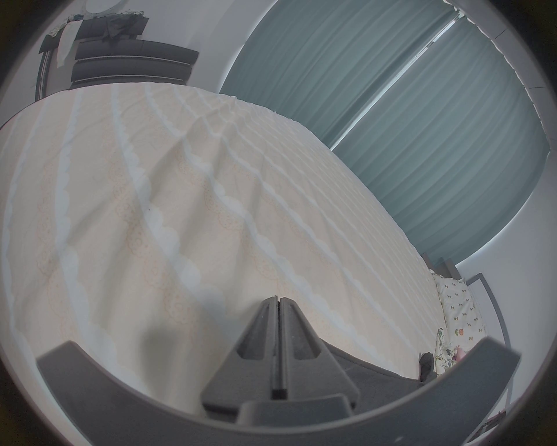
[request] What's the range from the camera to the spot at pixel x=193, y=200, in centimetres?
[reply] The estimated depth of the spot at pixel x=193, y=200 from the camera is 12.9 cm.
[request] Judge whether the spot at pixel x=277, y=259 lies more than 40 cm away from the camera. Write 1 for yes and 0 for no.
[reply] 0
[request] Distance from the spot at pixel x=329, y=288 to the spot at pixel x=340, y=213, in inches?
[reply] The segment joining the spot at pixel x=340, y=213 and the spot at pixel x=329, y=288 has a length of 7.9 in.
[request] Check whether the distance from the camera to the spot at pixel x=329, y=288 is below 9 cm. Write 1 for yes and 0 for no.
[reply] 0
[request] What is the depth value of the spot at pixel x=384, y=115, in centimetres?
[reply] The spot at pixel x=384, y=115 has a depth from the camera of 89.0 cm.
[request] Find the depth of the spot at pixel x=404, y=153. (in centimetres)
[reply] Looking through the camera, the spot at pixel x=404, y=153 is about 94.0 cm away.
